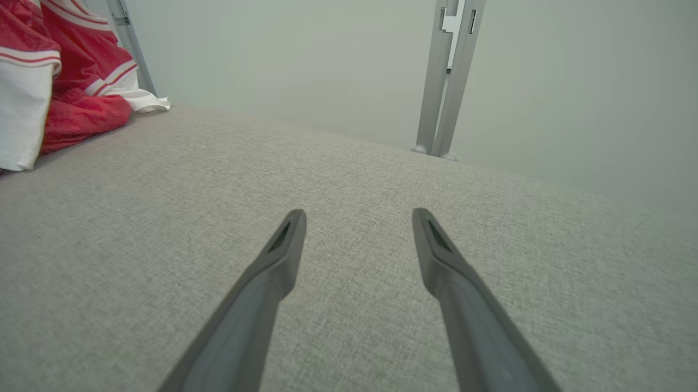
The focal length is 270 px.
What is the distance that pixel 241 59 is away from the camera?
2.396 feet

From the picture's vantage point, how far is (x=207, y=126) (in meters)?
0.36

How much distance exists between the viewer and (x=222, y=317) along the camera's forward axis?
0.07 meters

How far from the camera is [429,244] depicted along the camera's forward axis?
88mm

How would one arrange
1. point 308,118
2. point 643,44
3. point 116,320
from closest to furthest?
point 116,320 → point 643,44 → point 308,118

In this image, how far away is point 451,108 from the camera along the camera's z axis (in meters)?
0.54

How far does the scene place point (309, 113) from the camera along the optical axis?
0.72 meters

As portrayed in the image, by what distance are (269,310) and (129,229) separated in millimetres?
171

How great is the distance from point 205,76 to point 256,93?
8.14 inches

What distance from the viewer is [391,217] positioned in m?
0.20

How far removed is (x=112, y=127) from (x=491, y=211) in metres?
0.45

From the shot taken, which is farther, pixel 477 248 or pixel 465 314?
pixel 477 248

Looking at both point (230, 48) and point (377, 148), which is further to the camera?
point (230, 48)

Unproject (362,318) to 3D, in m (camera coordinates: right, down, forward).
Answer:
(0.007, 0.061, 0.133)

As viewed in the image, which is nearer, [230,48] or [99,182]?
[99,182]

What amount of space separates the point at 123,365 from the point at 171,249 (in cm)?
7.0

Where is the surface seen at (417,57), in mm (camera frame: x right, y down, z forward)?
(135, -269, 527)

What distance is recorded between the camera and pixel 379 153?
11.73 inches

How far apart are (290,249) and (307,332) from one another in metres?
0.06

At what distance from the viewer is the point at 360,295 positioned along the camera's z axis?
143 millimetres

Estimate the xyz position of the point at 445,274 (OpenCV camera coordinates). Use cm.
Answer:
(2.8, 2.4, 8.0)

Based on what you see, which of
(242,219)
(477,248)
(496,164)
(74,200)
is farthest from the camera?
(496,164)

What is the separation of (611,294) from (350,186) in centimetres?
18.1
